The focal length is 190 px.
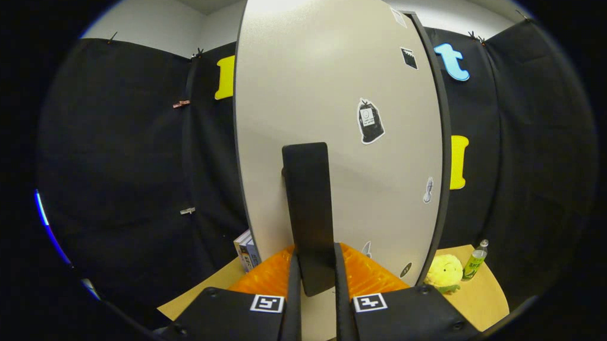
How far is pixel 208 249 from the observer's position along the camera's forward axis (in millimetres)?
984

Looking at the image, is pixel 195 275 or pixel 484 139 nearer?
pixel 484 139

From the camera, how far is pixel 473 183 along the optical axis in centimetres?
70.7

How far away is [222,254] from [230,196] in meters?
0.444

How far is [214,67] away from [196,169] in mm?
648

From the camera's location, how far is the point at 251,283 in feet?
0.309

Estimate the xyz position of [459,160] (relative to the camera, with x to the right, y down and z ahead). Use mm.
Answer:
(742, -52, 712)

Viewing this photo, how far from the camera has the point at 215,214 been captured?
0.980 meters

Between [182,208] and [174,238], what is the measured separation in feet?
0.657

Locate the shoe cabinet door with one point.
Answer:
[339, 93]

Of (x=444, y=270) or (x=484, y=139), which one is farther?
(x=484, y=139)

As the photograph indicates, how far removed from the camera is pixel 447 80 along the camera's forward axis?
64.4 cm

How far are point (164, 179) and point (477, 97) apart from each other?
1657 mm

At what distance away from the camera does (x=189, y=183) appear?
3.084ft

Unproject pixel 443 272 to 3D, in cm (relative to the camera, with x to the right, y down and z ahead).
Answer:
(43.8, 38.9, 42.1)

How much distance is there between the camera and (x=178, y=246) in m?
0.831

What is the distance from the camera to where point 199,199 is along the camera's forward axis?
96.4 centimetres

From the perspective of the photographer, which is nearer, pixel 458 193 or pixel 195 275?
pixel 458 193
